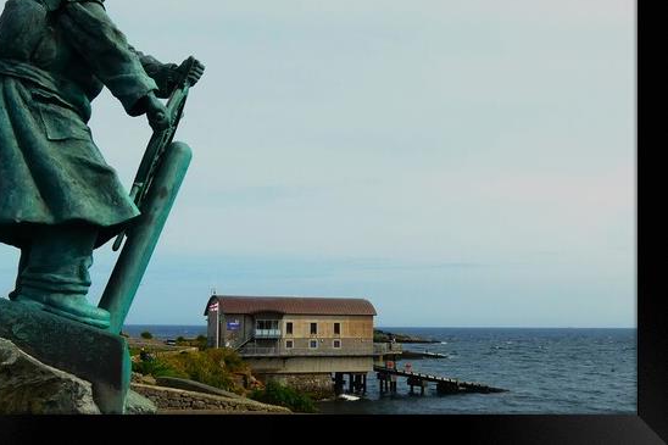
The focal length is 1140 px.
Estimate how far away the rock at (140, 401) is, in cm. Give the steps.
Endpoints: (125, 409), (157, 409)
Real size ≈ 20.6 cm
Size in pixels = 157 − 125 = 32 px
Distance from the camera = focal length × real size / size in pixels = 1140 × 20.6 / 32 = 733.9 cm
